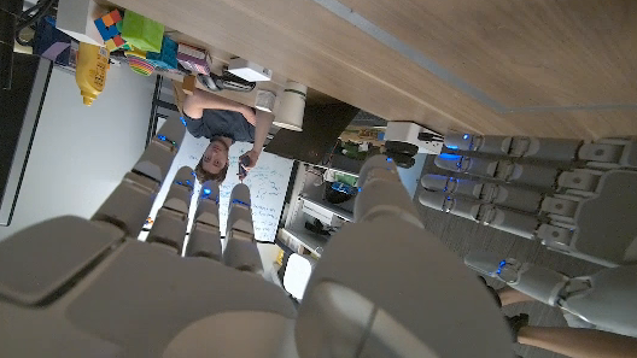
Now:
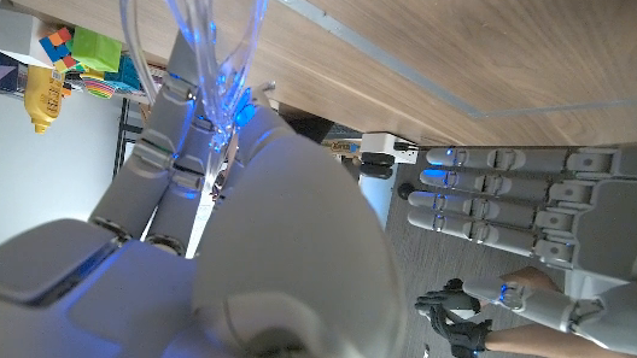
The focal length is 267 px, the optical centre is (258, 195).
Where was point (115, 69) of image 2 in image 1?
[157, 49]
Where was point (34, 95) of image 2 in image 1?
[84, 70]
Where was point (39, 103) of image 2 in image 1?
[88, 77]
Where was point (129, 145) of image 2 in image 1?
[160, 120]
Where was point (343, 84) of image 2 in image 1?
[368, 74]
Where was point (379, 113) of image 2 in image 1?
[405, 103]
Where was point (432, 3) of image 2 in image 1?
[450, 6]
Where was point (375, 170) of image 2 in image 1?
[396, 158]
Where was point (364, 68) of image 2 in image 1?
[389, 59]
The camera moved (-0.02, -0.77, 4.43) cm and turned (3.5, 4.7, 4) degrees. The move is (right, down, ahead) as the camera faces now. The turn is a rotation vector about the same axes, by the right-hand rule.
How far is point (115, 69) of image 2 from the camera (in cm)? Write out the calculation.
Same point in image 1: (157, 49)
Lens distortion: small, but non-square pixels can throw off triangulation
Depth ≈ 51.1 cm
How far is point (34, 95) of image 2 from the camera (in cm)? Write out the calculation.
Same point in image 1: (84, 70)
Lens distortion: small, but non-square pixels can throw off triangulation
Depth ≈ 65.9 cm
